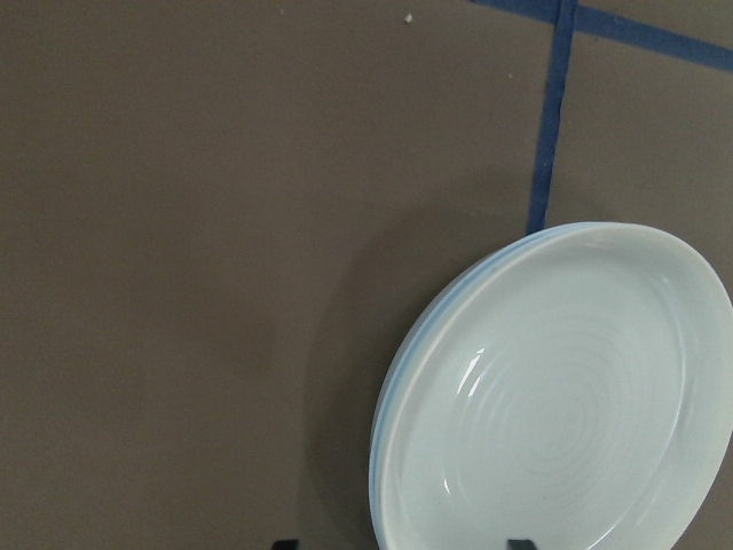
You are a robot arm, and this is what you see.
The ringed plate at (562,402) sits 24.4 cm from the camera.
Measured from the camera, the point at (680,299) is 24.6 cm away.
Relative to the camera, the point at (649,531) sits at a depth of 26.5 cm.
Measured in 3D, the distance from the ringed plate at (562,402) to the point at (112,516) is 18.8 cm.
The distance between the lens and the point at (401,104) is 20.0 cm.
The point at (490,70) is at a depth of 21.1 cm.
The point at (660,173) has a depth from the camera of 25.2 cm.
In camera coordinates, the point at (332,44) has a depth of 18.7 cm.
